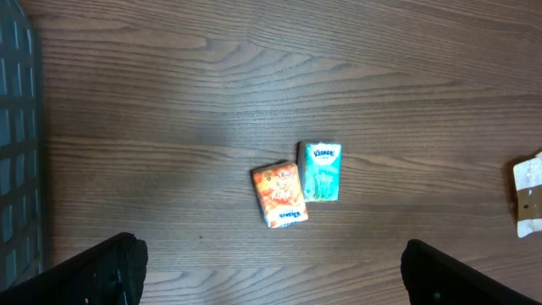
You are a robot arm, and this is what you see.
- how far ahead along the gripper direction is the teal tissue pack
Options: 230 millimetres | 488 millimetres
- 230 millimetres
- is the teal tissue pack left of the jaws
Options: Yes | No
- No
